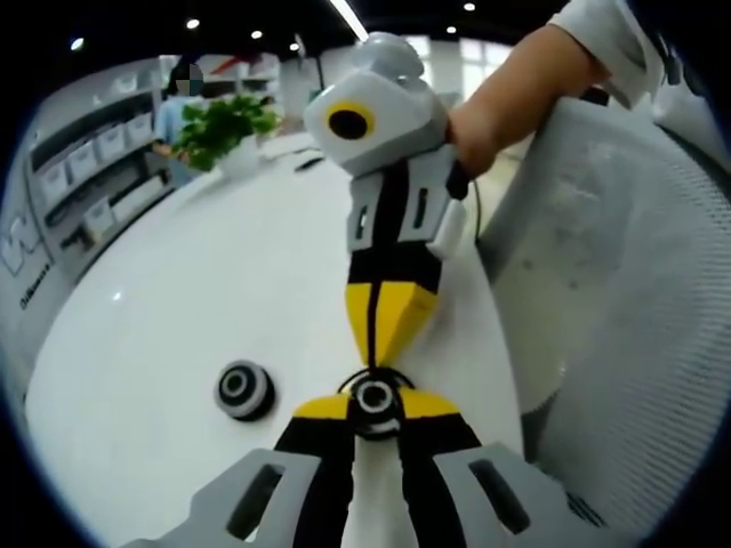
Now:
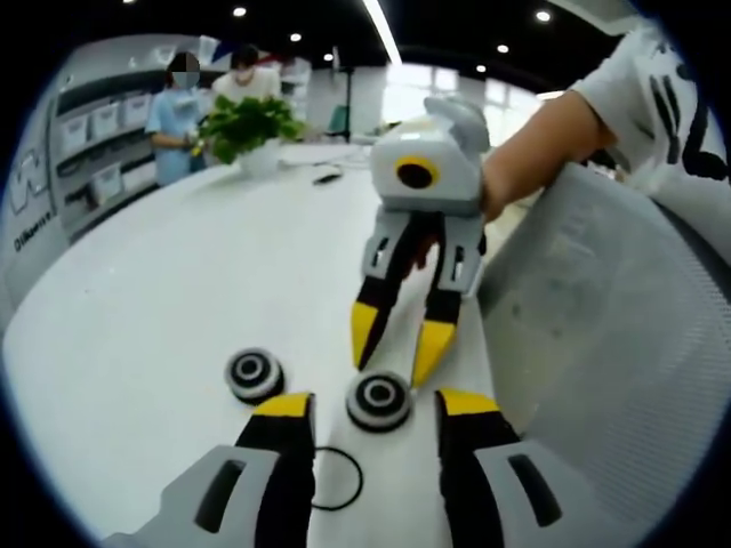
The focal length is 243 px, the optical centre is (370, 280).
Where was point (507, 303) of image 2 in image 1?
[517, 260]
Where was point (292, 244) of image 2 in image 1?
[276, 239]
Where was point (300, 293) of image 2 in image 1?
[286, 290]
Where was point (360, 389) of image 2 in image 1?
[353, 394]
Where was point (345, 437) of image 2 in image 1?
hidden
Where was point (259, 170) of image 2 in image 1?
[240, 170]
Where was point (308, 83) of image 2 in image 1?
[280, 76]
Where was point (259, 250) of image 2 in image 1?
[243, 252]
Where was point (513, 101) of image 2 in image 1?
[491, 56]
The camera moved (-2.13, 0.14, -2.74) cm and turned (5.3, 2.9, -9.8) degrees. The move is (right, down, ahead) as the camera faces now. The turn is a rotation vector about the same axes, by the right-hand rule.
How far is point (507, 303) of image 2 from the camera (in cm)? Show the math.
In image 1: (517, 260)
Lens distortion: too large to triangulate
Estimated depth ≈ 24.6 cm
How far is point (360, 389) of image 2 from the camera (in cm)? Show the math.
In image 1: (353, 394)
Lens distortion: too large to triangulate
Estimated depth ≈ 14.6 cm
